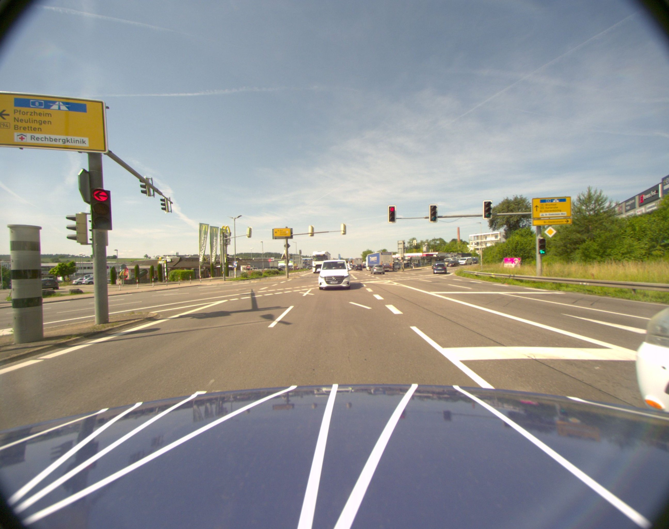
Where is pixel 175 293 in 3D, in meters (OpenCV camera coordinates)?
(-12.36, 2.04, 18.11)

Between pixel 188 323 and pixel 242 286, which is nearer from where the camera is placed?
pixel 188 323

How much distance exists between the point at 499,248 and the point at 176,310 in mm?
43599

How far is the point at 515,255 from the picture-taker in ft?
111

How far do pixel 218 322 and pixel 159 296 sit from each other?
12.8 metres

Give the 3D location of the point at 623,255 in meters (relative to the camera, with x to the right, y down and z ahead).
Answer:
(27.47, -1.08, 22.43)

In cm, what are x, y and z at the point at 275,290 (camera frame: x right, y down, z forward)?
(-405, 161, 1587)

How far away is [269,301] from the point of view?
37.1ft

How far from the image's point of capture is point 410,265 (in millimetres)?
64313

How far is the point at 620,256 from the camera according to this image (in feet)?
74.1

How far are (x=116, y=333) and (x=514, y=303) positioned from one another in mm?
13781

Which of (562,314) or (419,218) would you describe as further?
(419,218)

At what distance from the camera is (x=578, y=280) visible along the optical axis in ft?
49.5

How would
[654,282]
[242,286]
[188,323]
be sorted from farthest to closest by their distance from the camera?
[242,286], [654,282], [188,323]

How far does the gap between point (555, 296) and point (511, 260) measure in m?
24.1

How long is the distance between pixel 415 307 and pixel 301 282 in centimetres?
1475

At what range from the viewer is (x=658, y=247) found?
871 inches

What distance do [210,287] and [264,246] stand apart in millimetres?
37039

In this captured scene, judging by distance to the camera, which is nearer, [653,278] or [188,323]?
[188,323]

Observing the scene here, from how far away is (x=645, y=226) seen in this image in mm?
23680

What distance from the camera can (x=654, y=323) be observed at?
6.52 meters

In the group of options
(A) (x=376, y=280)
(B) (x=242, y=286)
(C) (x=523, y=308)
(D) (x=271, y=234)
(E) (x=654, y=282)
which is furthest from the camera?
(D) (x=271, y=234)

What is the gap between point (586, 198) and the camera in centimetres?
2585
